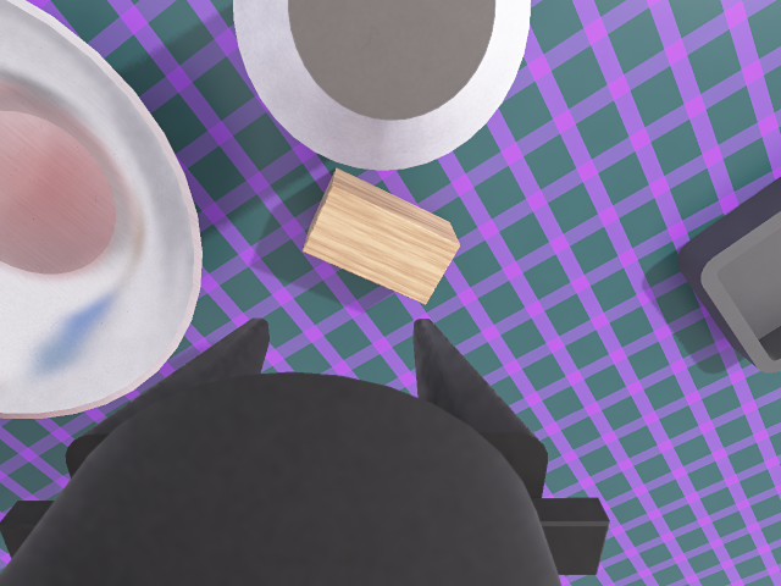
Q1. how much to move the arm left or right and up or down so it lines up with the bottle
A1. right by 1.3cm / up by 7.2cm

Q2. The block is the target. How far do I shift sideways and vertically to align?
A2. right by 1.2cm / up by 0.8cm

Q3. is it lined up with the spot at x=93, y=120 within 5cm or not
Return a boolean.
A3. false

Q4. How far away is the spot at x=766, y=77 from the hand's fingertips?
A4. 21.4cm

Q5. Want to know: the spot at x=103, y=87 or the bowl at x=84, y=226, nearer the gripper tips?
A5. the spot at x=103, y=87

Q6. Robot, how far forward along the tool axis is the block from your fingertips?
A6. 6.5cm

